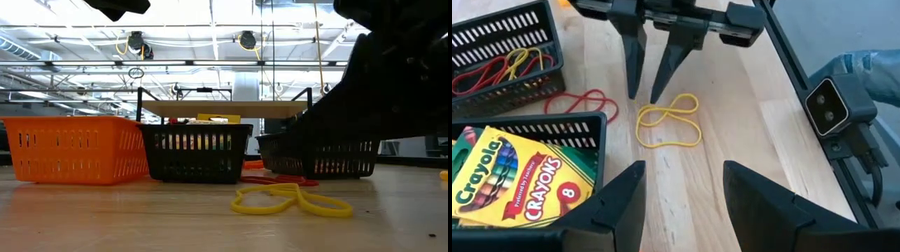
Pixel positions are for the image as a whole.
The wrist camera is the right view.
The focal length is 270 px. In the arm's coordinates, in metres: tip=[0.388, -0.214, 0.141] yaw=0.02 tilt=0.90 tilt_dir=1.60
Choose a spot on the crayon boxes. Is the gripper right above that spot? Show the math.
Crayon boxes: pixel (499, 182)
Where the gripper would land: (673, 230)
Error right in the picture ≈ -0.129 m
Error up in the picture ≈ 0.025 m
Picture right, in the arm's axes = (cos(yaw), sin(yaw)) = (cos(0.02), sin(0.02)) = (1.000, 0.020)
Picture up, in the arm's axes = (-sin(yaw), cos(yaw)) = (-0.020, 1.000)
Move = error right × picture right + error up × picture up = -0.129 × (1.000, 0.020) + 0.025 × (-0.020, 1.000) = (-0.130, 0.022) m
Goal = tip + move = (0.388, -0.214) + (-0.130, 0.022) = (0.258, -0.192) m
Length of the move = √((-0.130)² + 0.022²) = 0.132 m
Lined up (within 0.02 m)? 0.132 ≥ 0.02, so no
